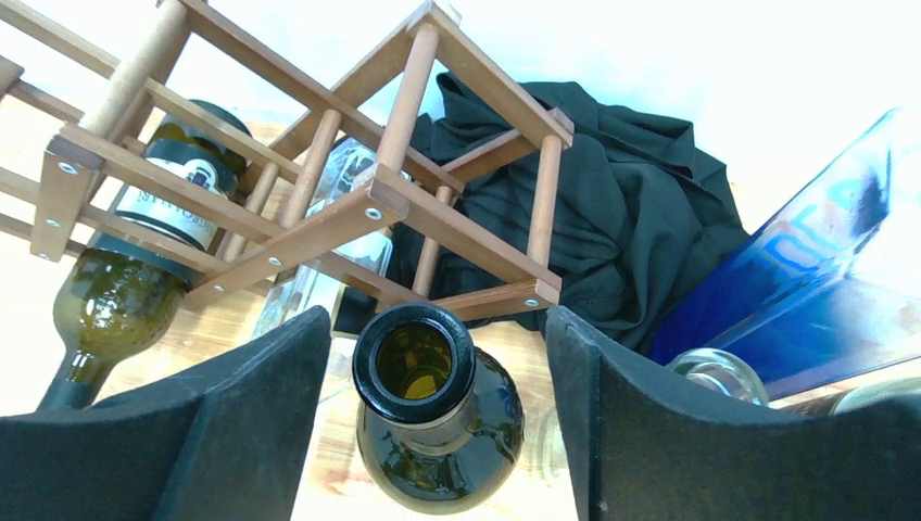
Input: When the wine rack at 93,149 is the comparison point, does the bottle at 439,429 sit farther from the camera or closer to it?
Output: closer
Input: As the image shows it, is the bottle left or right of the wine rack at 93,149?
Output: right
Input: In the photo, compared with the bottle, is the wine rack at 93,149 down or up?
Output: up
